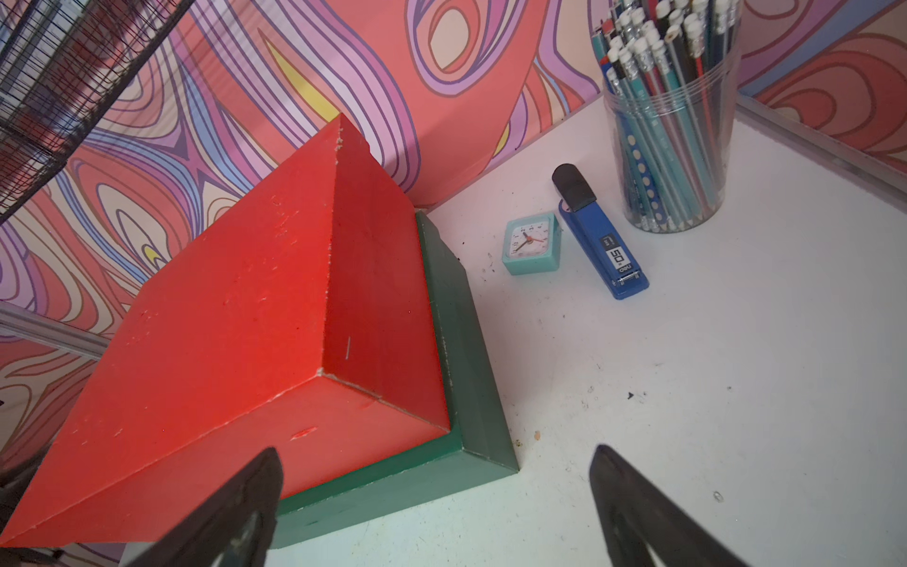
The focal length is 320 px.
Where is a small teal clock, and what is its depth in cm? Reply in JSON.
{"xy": [534, 233], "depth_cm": 39.0}
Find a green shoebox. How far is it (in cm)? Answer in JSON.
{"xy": [470, 457], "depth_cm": 22.6}
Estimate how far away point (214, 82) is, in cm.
42.6
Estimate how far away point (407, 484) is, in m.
0.254
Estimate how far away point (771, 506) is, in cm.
20.6
